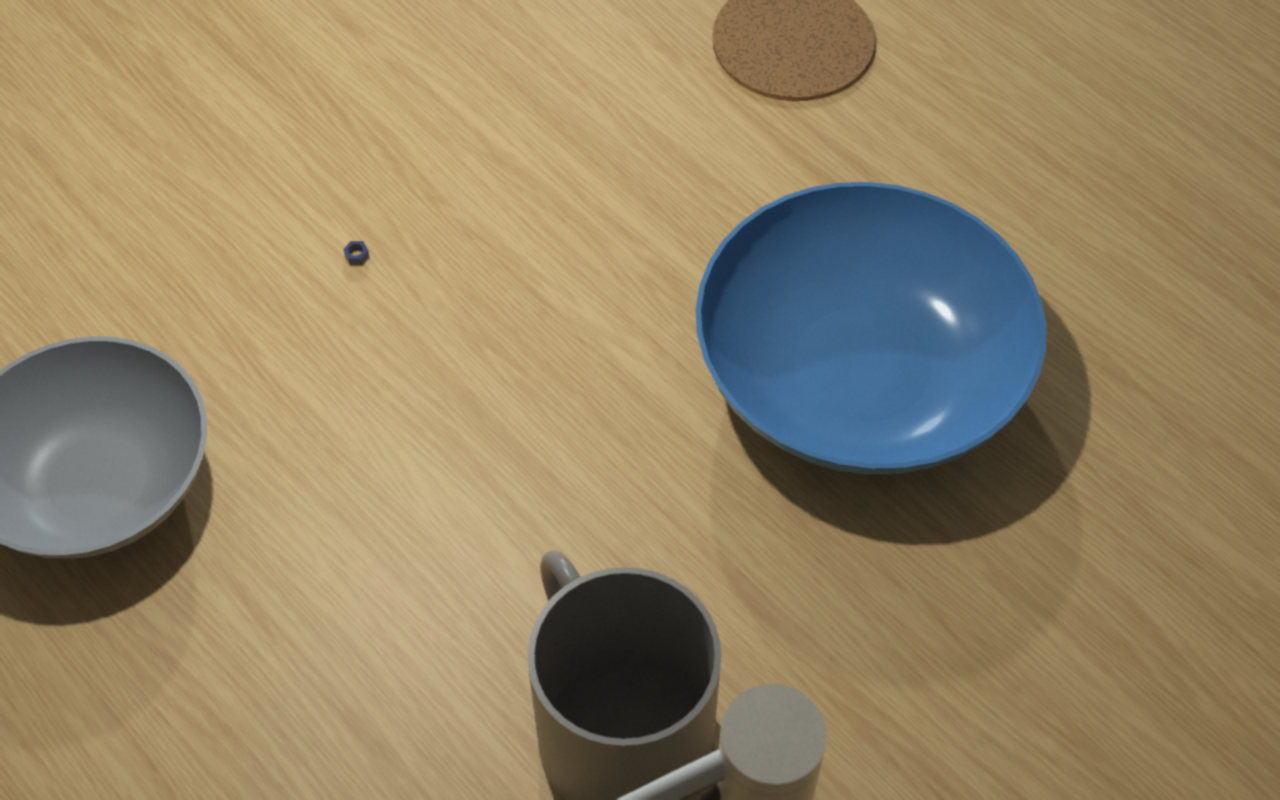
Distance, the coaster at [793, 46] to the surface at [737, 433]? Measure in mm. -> 290 mm
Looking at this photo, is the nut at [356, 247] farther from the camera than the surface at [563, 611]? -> yep
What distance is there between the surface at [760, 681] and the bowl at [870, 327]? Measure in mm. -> 227 mm
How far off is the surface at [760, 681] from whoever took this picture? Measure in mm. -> 907 mm
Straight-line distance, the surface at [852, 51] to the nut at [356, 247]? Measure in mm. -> 339 mm
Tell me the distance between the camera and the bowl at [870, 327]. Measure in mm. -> 1020 mm
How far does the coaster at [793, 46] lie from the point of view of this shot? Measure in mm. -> 1138 mm
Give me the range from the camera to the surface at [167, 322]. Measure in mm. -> 1027 mm
